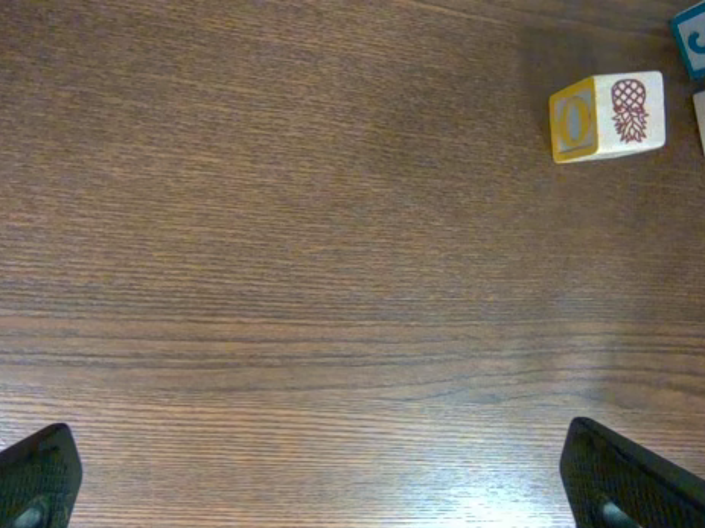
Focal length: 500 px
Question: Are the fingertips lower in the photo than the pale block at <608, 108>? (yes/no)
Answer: Yes.

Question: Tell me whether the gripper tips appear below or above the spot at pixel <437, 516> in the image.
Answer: The gripper tips appear above the spot at pixel <437, 516> in the image.

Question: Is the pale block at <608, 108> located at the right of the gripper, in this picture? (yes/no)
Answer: yes

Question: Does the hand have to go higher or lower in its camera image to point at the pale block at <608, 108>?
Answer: Up, in its own frame.

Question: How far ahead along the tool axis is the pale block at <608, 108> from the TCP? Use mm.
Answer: 129 mm or so.

